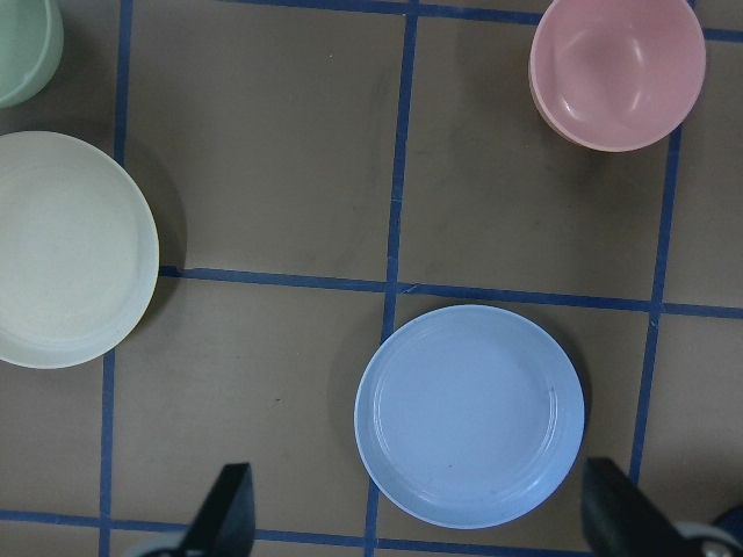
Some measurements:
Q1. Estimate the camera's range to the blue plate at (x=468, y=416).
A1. Estimated at 0.494 metres.

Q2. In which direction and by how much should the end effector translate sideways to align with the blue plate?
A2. 0.073 metres right, approximately.

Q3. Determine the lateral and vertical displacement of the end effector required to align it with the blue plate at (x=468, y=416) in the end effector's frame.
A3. Shift 0.073 metres right and 0.105 metres down.

